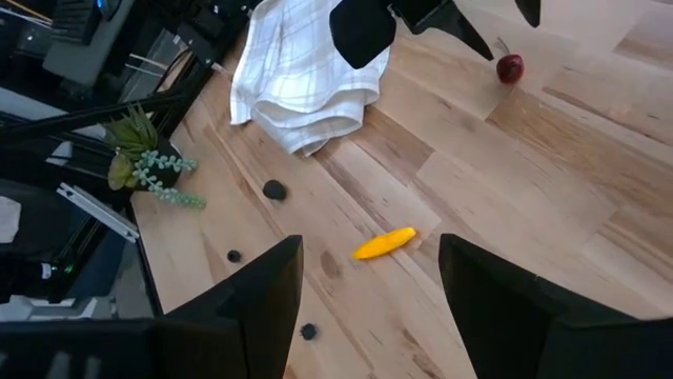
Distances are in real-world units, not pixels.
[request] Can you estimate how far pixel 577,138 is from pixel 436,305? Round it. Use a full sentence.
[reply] Taking depth into account, pixel 436,305 and pixel 577,138 are 17 centimeters apart.
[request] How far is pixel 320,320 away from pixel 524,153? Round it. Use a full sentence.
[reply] Going straight from pixel 320,320 to pixel 524,153 covers 24 centimeters.
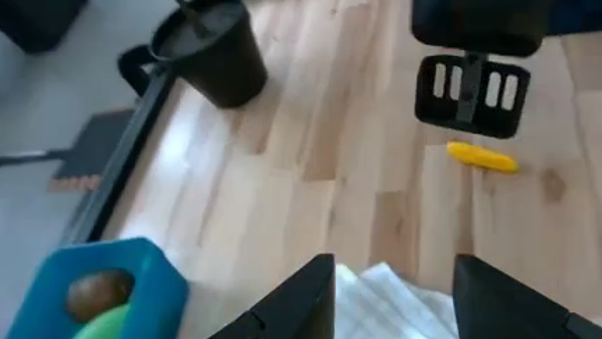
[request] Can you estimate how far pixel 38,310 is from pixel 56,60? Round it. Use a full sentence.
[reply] Taking depth into account, pixel 56,60 and pixel 38,310 are 326 centimeters apart.
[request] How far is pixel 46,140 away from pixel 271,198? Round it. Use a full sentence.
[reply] Going straight from pixel 46,140 to pixel 271,198 covers 254 centimeters.
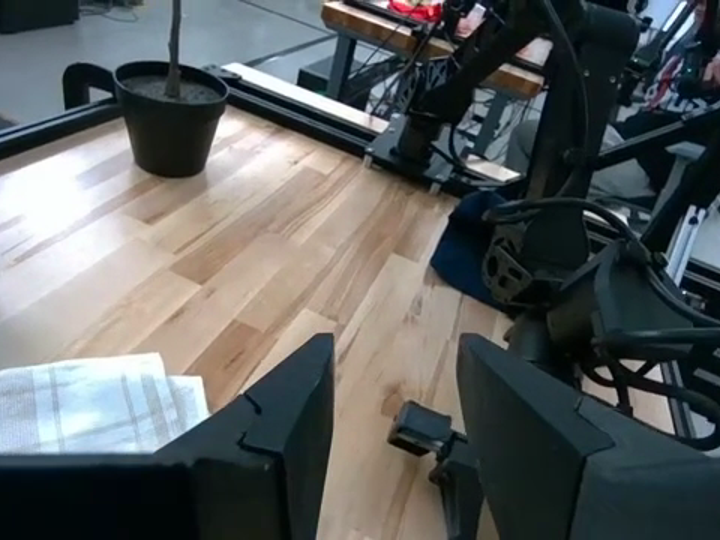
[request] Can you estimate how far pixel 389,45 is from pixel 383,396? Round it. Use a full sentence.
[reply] Taking depth into account, pixel 383,396 and pixel 389,45 are 157 centimeters apart.
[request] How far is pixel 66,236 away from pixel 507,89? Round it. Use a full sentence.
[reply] Going straight from pixel 66,236 to pixel 507,89 covers 154 centimeters.
